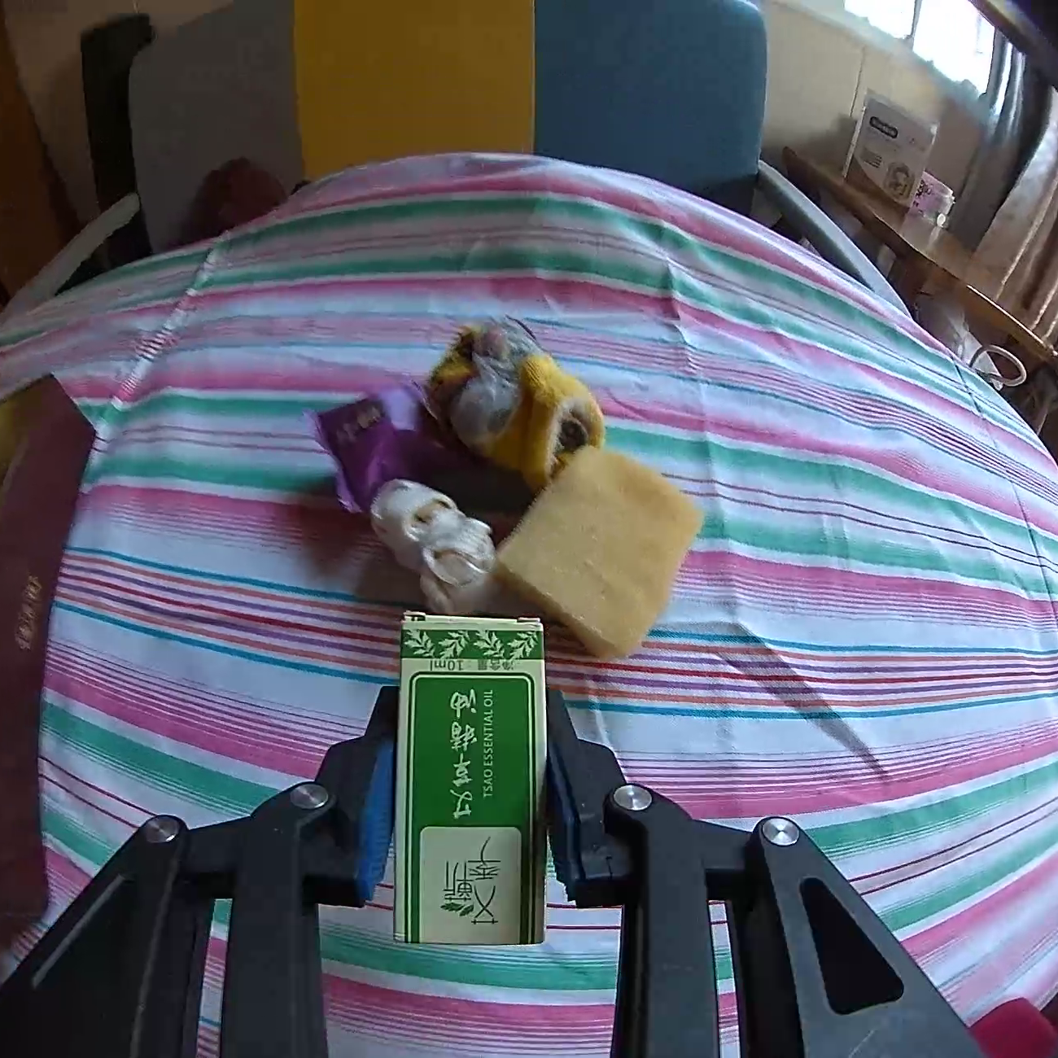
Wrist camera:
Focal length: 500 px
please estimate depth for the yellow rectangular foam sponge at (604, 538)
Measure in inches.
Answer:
6.3 inches
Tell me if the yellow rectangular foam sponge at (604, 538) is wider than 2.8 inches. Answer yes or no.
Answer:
no
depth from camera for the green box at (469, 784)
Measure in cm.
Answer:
9.3 centimeters
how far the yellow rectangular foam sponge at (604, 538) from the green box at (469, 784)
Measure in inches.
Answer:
3.8 inches
